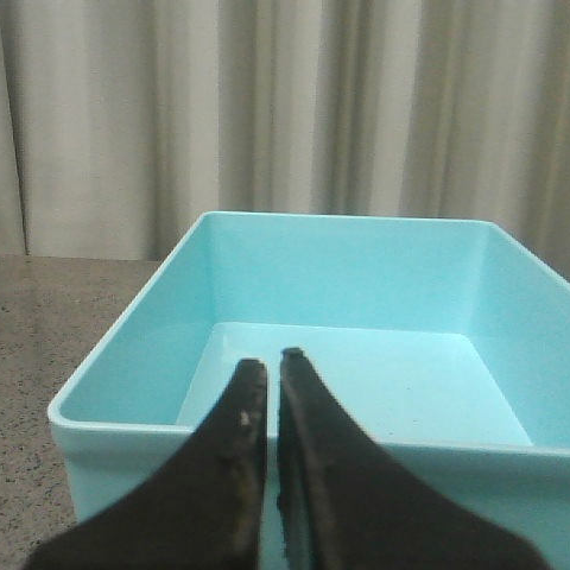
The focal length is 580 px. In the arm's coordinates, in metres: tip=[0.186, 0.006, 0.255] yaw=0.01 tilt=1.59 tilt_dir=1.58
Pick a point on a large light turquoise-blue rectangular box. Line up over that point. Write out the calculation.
Large light turquoise-blue rectangular box: pixel (467, 356)
Where the gripper would land: below the picture
Gap right in the picture ≈ 0.169 m
Gap up in the picture ≈ 0.300 m
Picture right, in the arm's axes = (cos(yaw), sin(yaw)) = (cos(0.01), sin(0.01)) = (1.000, 0.010)
Picture up, in the arm's axes = (-sin(yaw), cos(yaw)) = (-0.010, 1.000)
Move = gap right × picture right + gap up × picture up = 0.169 × (1.000, 0.010) + 0.300 × (-0.010, 1.000) = (0.166, 0.302) m
New position = tip + move = (0.186, 0.006) + (0.166, 0.302) = (0.352, 0.308) m
Length of the move = √(0.166² + 0.302²) = 0.345 m
Already lined up (within 0.02 m)? 0.345 ≥ 0.02, so no
